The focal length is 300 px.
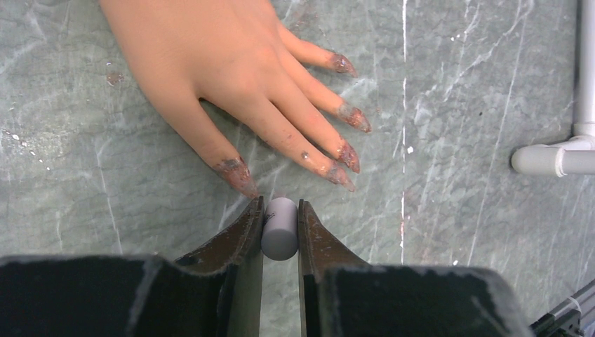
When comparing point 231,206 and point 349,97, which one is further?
point 349,97

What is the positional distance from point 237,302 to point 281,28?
157 mm

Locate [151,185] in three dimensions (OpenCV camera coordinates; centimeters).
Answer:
(-7.8, 0.8, 16.3)

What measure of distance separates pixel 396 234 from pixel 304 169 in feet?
0.377

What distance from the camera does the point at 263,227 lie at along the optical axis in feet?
0.406

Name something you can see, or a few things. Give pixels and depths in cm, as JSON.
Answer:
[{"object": "small pale cylinder", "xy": [279, 229], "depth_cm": 11.8}]

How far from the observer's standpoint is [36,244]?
13.9cm

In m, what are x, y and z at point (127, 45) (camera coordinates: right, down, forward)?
(-0.074, -0.054, 0.131)

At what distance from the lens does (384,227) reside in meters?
0.258

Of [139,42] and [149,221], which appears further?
[149,221]

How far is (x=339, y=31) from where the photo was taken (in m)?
0.221

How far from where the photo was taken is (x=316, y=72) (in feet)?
0.696

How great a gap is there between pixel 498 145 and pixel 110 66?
383 mm

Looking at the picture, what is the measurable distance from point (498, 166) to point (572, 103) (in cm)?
22.9

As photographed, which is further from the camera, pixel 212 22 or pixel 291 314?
pixel 291 314

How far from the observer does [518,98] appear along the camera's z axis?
366 millimetres

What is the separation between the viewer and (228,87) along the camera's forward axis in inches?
5.89

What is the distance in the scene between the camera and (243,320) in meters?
0.079
